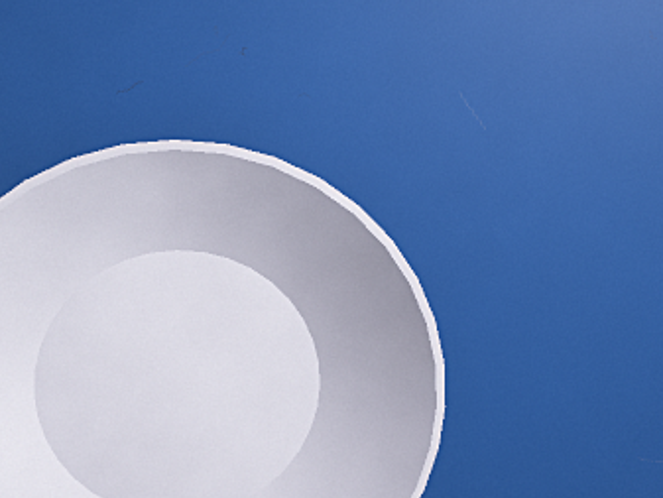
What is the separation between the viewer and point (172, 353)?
0.777 ft

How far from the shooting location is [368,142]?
240 mm

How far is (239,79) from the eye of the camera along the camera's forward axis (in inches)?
8.85

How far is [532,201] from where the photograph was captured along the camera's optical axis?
258 mm

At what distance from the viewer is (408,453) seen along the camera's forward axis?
0.246 meters

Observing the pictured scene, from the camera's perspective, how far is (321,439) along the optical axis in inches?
10.03

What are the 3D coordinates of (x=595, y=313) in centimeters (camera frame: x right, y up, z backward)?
(9.9, -2.4, -27.4)

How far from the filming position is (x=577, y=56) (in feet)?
0.817

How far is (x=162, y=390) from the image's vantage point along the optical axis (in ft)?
0.785

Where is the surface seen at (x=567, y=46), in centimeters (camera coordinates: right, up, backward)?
(8.1, 7.2, -24.7)
